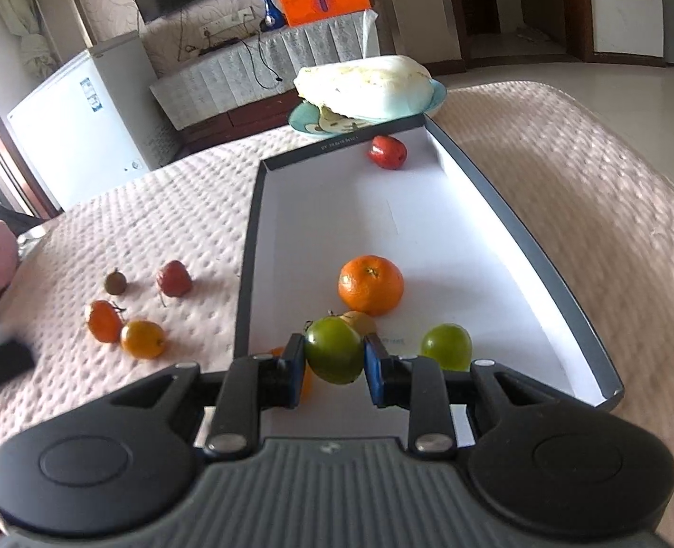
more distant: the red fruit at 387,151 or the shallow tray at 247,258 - the red fruit
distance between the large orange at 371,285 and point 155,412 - 0.15m
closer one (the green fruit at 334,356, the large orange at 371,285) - the green fruit
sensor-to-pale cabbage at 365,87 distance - 0.36m
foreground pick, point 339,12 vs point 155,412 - point 155,412
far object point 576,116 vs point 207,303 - point 576,116
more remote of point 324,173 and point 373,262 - point 324,173
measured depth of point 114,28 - 1.53m
